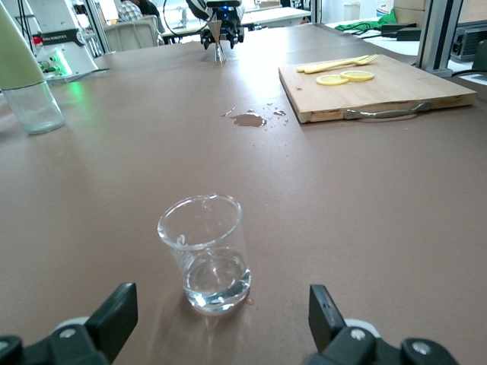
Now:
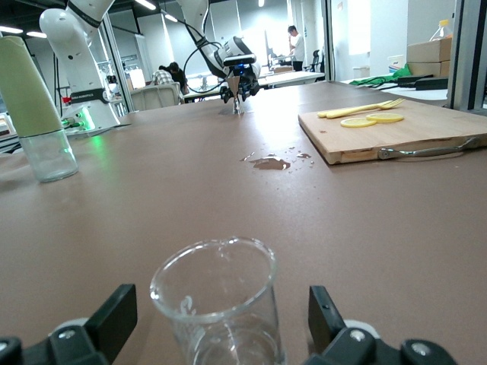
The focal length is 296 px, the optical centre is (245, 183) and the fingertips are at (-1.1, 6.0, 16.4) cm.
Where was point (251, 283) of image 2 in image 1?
[226, 226]
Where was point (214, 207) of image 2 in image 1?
[198, 164]
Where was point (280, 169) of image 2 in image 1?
[257, 126]
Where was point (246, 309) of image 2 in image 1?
[223, 242]
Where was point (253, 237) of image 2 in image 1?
[228, 194]
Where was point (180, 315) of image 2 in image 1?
[178, 245]
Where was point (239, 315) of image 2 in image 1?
[217, 246]
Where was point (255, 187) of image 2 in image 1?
[234, 143]
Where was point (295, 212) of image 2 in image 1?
[267, 169]
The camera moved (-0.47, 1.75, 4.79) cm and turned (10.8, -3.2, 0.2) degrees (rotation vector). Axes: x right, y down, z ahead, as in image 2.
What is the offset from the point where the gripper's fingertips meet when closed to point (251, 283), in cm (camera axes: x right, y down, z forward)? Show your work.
Same point in image 1: (226, 226)
Lens distortion: small
Without the rotation = (226, 226) rotated by (-10.8, 3.2, -0.2) degrees = (242, 285)
Shift in x = 242 - 251 = -9 px, too small to triangulate
Depth ≈ 19.0 cm
Right of the camera = (x - centre x) * depth / focal length = (251 - 245) * 19.0 / 296 = 0.4 cm
Down from the camera = (y - centre y) * depth / focal length = (283 - 183) * 19.0 / 296 = 6.4 cm
Offset = (right, down, depth) - fingertips = (0.4, 6.4, 19.0) - (-1.1, 6.0, 16.4) = (1.5, 0.4, 2.6) cm
Would closing now pinch that exact spot? no
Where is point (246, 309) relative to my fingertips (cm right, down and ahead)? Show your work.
Same point in image 1: (223, 242)
Lens distortion: small
Without the rotation = (223, 242) rotated by (-10.8, 3.2, -0.2) degrees = (239, 303)
Shift in x = 239 - 246 = -7 px, too small to triangulate
Depth ≈ 16.0 cm
Right of the camera = (x - centre x) * depth / focal length = (246 - 245) * 16.0 / 296 = 0.1 cm
Down from the camera = (y - centre y) * depth / focal length = (309 - 183) * 16.0 / 296 = 6.8 cm
Offset = (right, down, depth) - fingertips = (0.1, 6.8, 16.0) - (-1.1, 6.0, 16.4) = (1.2, 0.8, -0.4) cm
Would closing now pinch that exact spot? yes
